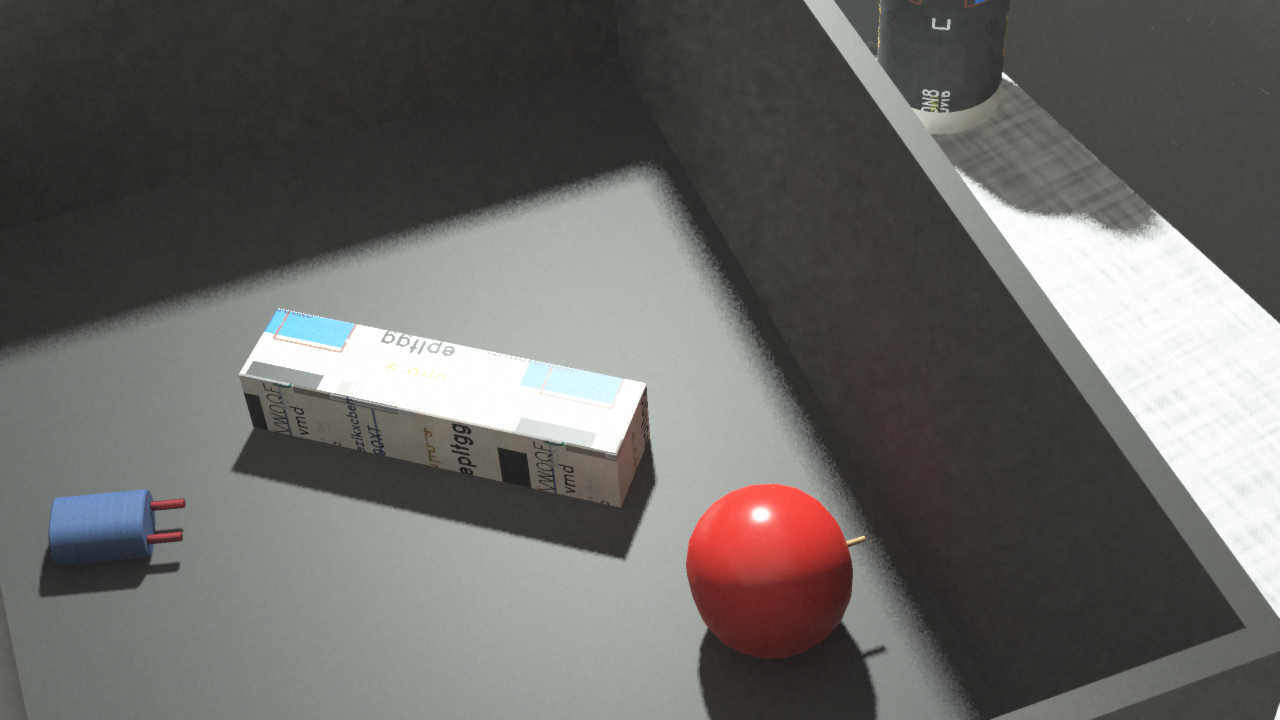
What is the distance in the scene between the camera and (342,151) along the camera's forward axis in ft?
3.675

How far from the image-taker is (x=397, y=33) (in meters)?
1.094

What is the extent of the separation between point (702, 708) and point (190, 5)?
436 mm

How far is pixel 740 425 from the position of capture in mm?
977

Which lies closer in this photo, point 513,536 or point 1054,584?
point 1054,584

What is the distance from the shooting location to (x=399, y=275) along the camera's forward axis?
1.054m

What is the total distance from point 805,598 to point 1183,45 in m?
0.504

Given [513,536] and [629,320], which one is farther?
[629,320]

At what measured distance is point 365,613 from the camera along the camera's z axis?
35.99 inches

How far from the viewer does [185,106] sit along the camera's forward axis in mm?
1078

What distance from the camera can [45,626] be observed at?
0.918 meters

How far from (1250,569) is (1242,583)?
0.286 m

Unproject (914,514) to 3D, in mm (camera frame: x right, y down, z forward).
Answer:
(117, 66, 899)

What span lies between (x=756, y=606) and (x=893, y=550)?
10.6 centimetres

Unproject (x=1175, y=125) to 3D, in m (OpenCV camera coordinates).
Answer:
(0.313, -0.137, 1.228)

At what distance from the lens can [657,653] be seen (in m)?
0.893

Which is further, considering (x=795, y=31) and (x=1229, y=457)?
(x=1229, y=457)

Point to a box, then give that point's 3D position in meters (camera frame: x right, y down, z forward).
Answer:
[448, 406], at (-0.086, 0.021, 0.942)
